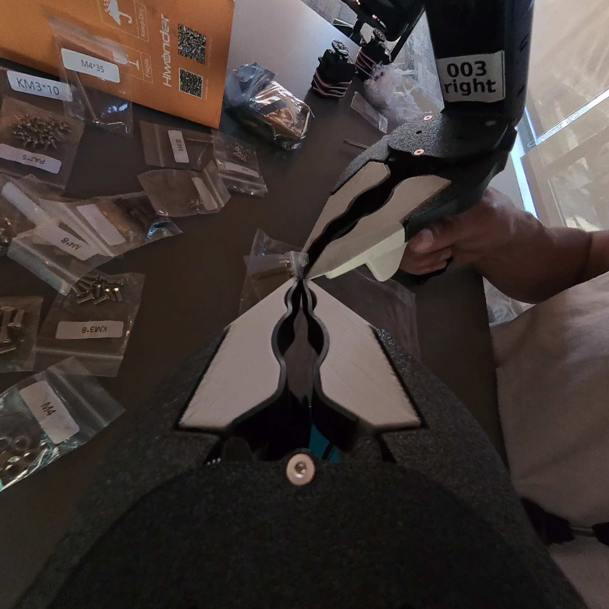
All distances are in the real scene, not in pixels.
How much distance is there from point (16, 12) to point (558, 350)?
468 mm

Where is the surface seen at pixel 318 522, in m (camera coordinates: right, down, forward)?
(0.002, 0.038, 0.045)

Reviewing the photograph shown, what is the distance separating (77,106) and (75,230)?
10.2cm

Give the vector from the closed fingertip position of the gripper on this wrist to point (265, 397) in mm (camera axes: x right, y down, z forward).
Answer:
(-11, 40, -83)

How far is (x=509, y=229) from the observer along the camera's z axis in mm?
211

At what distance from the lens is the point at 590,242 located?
0.279 m

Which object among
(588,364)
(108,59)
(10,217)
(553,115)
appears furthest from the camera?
(553,115)

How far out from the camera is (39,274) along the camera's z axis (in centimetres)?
13.9

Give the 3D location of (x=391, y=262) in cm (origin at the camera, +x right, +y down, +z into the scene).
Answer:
(6.2, -3.0, 18.2)

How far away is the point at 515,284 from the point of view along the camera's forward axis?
29.6 centimetres

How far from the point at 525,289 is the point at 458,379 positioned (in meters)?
0.145

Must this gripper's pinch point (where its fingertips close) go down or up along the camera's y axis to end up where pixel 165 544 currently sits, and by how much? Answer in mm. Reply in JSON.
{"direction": "down", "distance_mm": 54}

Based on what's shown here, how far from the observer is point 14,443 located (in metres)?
0.116

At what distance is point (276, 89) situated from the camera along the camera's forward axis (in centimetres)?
24.5

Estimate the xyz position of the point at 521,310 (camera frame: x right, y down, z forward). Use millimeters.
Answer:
(418, 12, 493)

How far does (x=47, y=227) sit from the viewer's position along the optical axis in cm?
14.4

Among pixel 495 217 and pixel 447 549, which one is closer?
pixel 447 549

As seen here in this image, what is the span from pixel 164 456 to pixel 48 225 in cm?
16.4

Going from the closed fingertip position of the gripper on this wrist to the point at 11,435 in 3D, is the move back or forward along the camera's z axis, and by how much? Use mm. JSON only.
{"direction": "back", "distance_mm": 36}

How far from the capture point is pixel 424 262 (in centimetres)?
22.0

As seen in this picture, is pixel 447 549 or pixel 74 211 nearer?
pixel 447 549

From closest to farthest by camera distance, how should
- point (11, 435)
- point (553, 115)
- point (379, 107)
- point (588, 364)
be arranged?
point (11, 435) → point (588, 364) → point (379, 107) → point (553, 115)

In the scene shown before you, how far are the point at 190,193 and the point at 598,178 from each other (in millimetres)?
2535

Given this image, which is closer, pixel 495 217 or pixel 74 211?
pixel 74 211

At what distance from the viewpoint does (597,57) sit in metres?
1.807

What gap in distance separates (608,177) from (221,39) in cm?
248.0

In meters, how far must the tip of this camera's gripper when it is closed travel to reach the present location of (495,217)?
0.160
